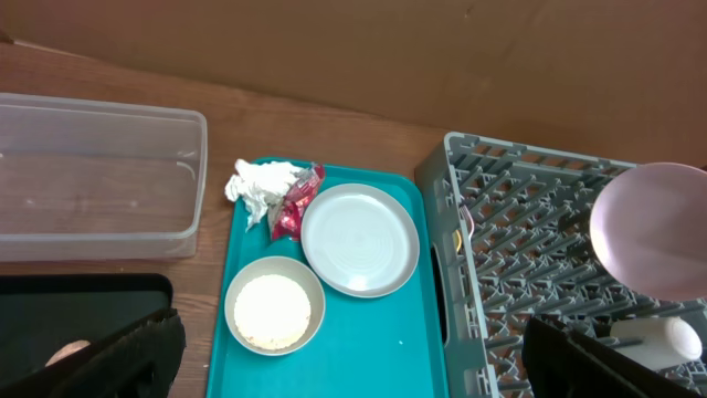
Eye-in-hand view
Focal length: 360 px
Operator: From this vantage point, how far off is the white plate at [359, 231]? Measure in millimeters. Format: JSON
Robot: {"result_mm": 567}
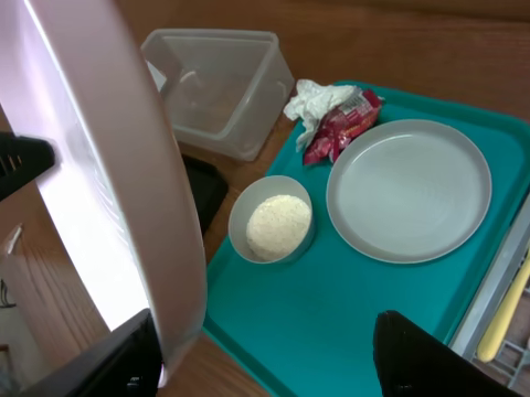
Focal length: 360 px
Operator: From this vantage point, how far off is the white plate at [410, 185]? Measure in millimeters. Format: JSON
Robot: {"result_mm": 439}
